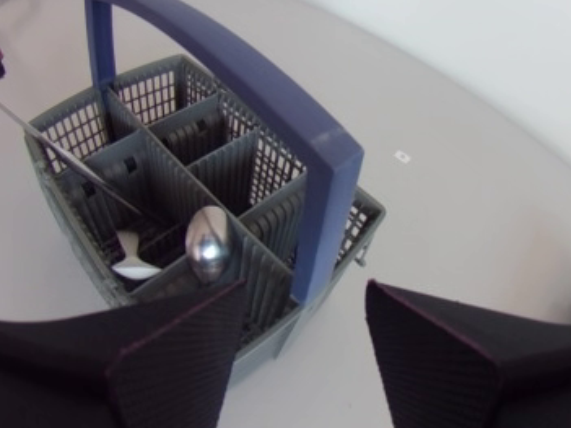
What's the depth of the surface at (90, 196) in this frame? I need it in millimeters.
234 mm
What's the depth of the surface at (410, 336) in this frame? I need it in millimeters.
87 mm
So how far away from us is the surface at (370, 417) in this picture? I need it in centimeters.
25.1 cm
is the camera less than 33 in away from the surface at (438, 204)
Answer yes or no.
yes
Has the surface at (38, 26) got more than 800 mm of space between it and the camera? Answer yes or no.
no
